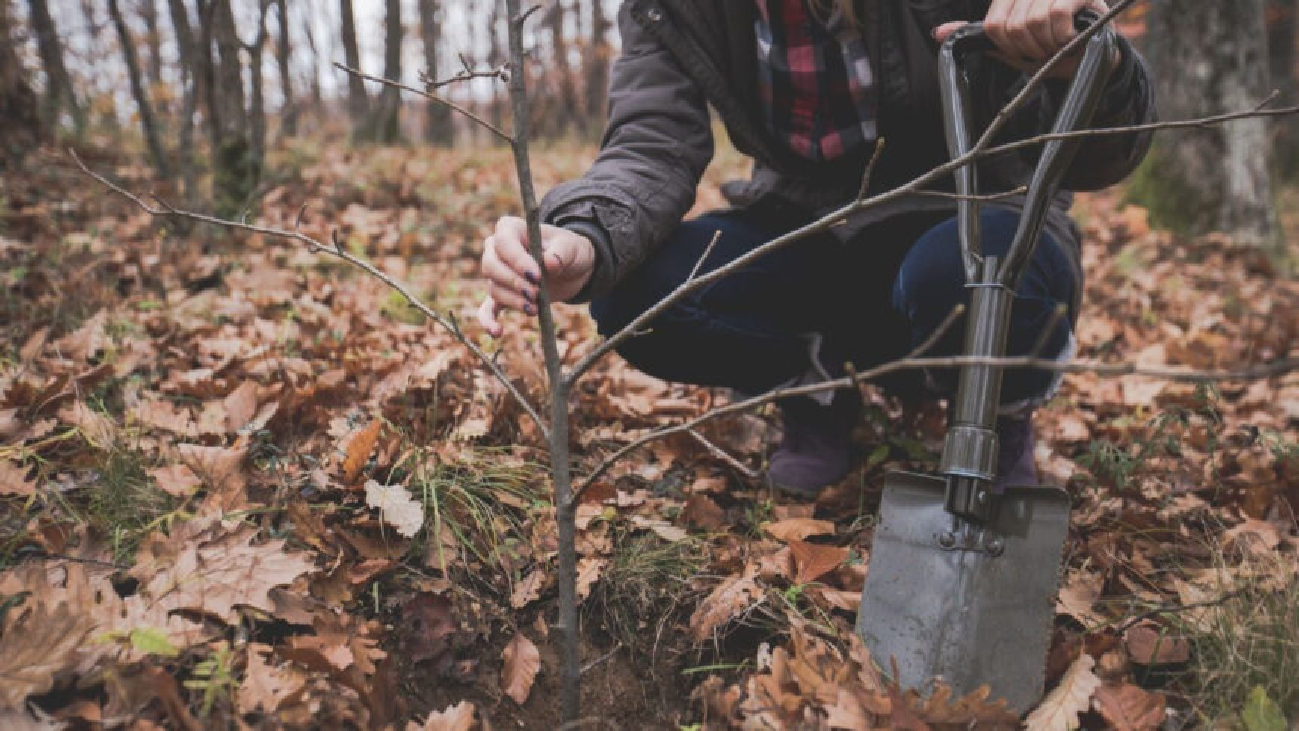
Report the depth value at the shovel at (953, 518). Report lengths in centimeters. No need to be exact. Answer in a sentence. The range from the camera to the shovel at (953, 518) is 73 cm.
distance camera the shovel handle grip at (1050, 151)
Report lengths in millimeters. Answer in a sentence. The shovel handle grip at (1050, 151) appears at a camera distance of 729 mm.
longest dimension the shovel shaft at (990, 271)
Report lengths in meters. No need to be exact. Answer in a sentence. From one end to the other, the shovel shaft at (990, 271) is roughly 0.41 m.
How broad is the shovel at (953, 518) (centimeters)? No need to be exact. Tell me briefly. The shovel at (953, 518) measures 14 cm across.
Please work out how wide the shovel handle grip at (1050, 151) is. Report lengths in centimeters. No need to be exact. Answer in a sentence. The true width of the shovel handle grip at (1050, 151) is 11 cm.
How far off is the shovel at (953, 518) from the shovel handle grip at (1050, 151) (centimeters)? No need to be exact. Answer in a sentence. The shovel handle grip at (1050, 151) and the shovel at (953, 518) sit about 30 cm from each other.
